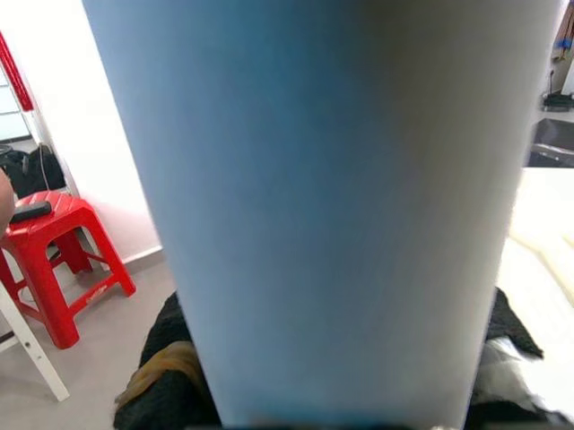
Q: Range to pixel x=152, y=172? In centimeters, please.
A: 5.1 cm.
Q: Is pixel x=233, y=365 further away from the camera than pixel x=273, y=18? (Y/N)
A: Y.
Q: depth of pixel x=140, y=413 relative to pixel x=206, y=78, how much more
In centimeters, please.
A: 2.0 cm.
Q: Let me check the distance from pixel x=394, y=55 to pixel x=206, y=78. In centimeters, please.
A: 2.0 cm.
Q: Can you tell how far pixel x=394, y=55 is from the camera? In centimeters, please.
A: 3.7 cm.
